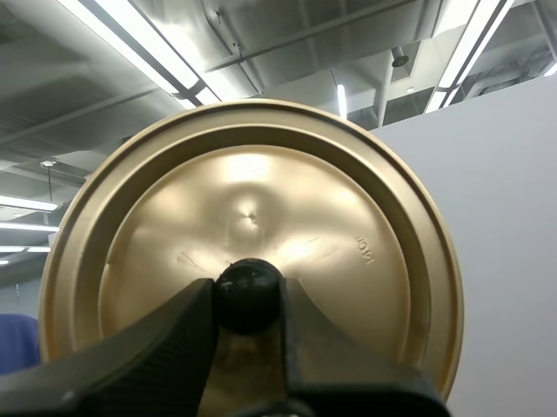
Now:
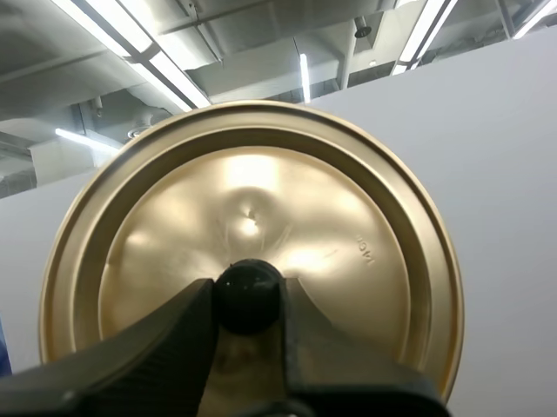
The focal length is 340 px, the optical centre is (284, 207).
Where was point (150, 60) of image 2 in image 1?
[196, 95]
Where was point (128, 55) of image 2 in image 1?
[176, 91]
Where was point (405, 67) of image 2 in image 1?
[444, 93]
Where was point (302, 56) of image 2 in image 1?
[339, 86]
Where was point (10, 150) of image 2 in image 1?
[69, 180]
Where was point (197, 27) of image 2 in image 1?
[239, 64]
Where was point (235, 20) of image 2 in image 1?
[275, 56]
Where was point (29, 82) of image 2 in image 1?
[89, 118]
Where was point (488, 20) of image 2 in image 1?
[532, 43]
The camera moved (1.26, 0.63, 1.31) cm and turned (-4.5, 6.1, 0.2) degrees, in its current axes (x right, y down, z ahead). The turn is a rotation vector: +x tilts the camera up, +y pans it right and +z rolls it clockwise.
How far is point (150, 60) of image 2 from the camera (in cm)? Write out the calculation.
In image 1: (196, 95)
Lens distortion: small
Without the rotation = (196, 95) rotated by (4.5, -6.1, -0.2) degrees = (152, 60)
Parallax in x = 152 - 150 = 2 px, too small to triangulate
Depth ≈ 198.2 cm
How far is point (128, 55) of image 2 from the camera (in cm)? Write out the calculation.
In image 1: (176, 91)
Lens distortion: small
Without the rotation = (176, 91) rotated by (4.5, -6.1, -0.2) degrees = (130, 55)
Parallax in x = 130 - 128 = 2 px, too small to triangulate
Depth ≈ 184.1 cm
